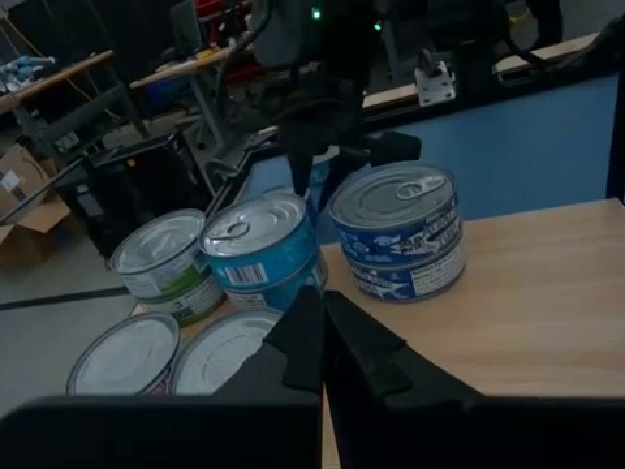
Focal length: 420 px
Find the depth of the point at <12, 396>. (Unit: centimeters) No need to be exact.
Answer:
173 cm
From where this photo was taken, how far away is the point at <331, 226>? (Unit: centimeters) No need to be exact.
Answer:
48 cm
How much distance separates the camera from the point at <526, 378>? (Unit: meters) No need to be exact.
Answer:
0.23 m
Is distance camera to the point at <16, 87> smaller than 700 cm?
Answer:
yes
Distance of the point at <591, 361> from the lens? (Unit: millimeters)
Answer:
226 mm
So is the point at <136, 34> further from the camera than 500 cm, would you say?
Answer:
no
